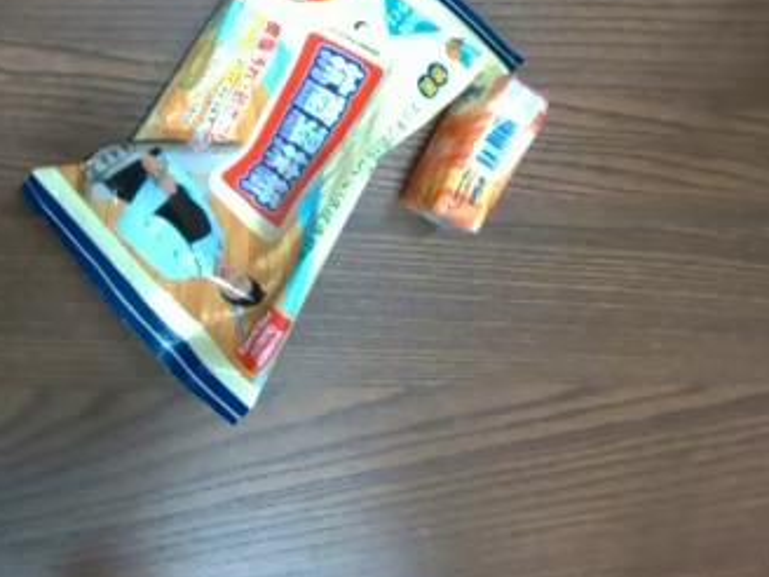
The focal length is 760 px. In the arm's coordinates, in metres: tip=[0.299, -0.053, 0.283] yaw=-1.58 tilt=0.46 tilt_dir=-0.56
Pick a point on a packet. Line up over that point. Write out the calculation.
Packet: at (198, 214)
Going straight down, the gripper lands at: (220, 281)
Offset right in the image: about -0.008 m
Offset up in the image: about 0.028 m
Image right, in the arm's axes = (cos(yaw), sin(yaw)) = (cos(-1.58), sin(-1.58)) = (-0.009, -1.000)
Image up, in the arm's axes = (-sin(yaw), cos(yaw)) = (1.000, -0.009)
Move = offset right * image right + offset up * image up = -0.008 * (-0.009, -1.000) + 0.028 * (1.000, -0.009) = (0.028, 0.008) m
Target = tip + move = (0.299, -0.053) + (0.028, 0.008) = (0.327, -0.045) m
Length of the move = sqrt(0.028^2 + 0.008^2) = 0.029 m
Lined up already (within 0.02 m)? 0.029 >= 0.02, so no
